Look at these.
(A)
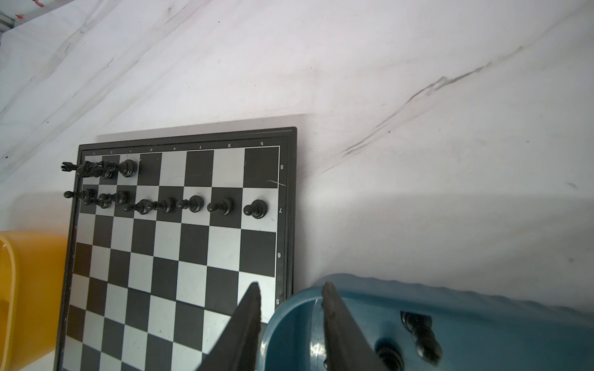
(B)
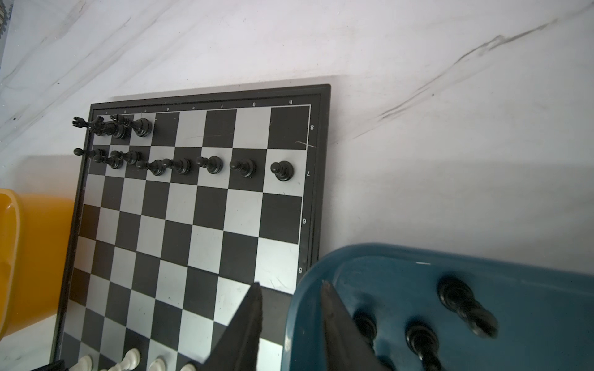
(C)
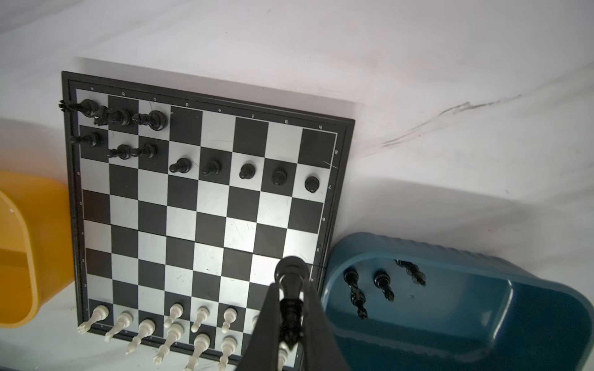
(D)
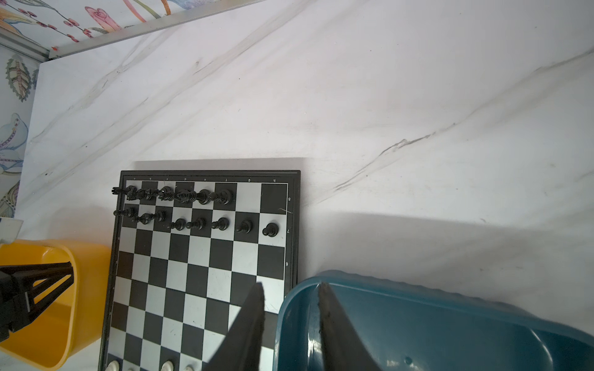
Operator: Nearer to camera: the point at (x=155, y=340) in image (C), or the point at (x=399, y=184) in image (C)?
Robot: The point at (x=399, y=184) in image (C) is nearer the lens.
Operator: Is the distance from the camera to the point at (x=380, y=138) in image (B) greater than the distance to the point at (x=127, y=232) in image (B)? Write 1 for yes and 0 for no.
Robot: 0
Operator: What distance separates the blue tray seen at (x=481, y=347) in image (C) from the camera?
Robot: Close to 26.5cm.
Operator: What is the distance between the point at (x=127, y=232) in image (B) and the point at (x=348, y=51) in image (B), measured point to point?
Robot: roughly 28.6cm
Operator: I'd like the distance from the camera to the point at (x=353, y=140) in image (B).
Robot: I'd estimate 17.7cm.
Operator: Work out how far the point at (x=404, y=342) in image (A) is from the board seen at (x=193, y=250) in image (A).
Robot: Just about 19.5cm.
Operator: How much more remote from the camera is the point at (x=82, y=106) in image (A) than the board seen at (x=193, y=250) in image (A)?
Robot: Roughly 12.5cm farther from the camera.
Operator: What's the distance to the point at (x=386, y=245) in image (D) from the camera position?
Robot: Its depth is about 23.0cm.
